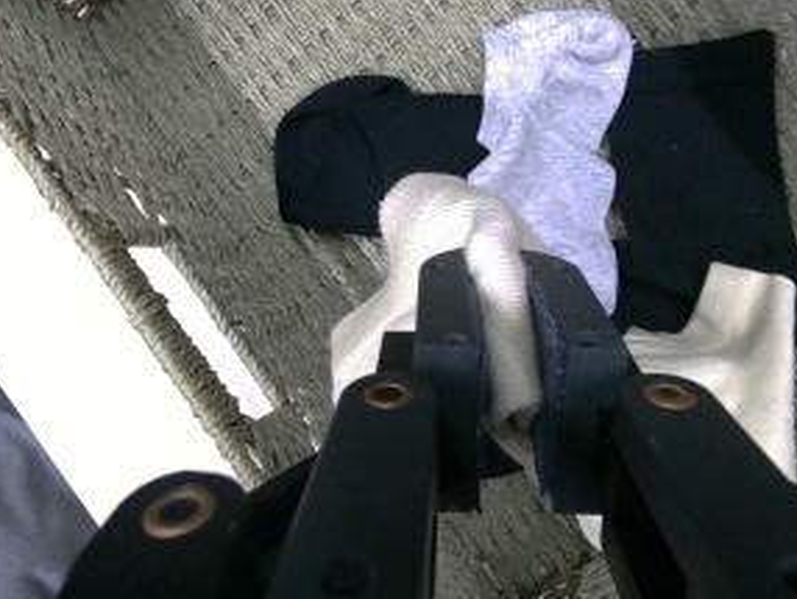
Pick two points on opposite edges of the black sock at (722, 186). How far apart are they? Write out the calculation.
Physical size ~ 7.0 cm
Opposite edges: (616, 190), (780, 185)
Size in the image = sqrt((780 - 616)**2 + (190 - 185)**2) = 164 px
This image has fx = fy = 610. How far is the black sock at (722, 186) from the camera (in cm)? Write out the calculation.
Distance = focal length * physical size / size in the image = 610 * 7.0 / 164 = 26.0 cm
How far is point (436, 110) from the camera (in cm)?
27.6
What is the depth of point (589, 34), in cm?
25.5
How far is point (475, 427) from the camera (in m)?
0.080
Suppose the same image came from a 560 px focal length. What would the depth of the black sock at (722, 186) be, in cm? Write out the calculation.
Distance = focal length * physical size / size in the image = 560 * 7.0 / 164 = 23.9 cm
